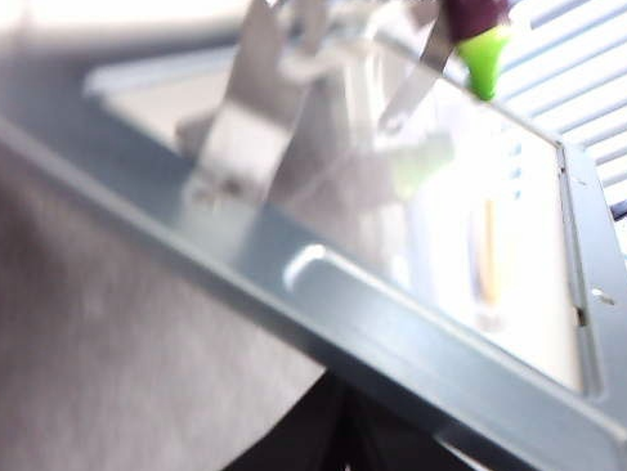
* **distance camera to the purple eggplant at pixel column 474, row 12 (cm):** 23.4
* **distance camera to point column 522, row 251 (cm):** 18.4
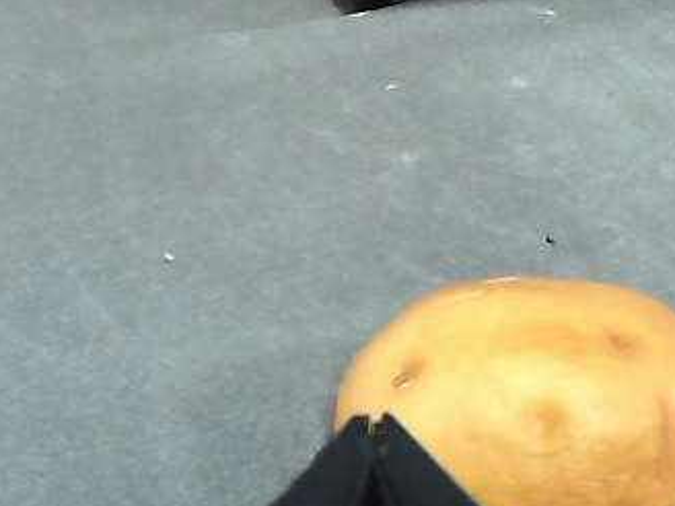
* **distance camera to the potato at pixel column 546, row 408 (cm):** 19.0
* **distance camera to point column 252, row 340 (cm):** 28.2
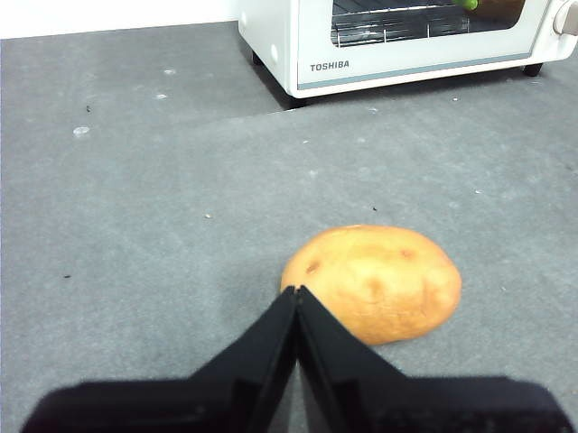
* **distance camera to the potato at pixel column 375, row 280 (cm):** 19.2
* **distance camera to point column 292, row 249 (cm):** 28.5
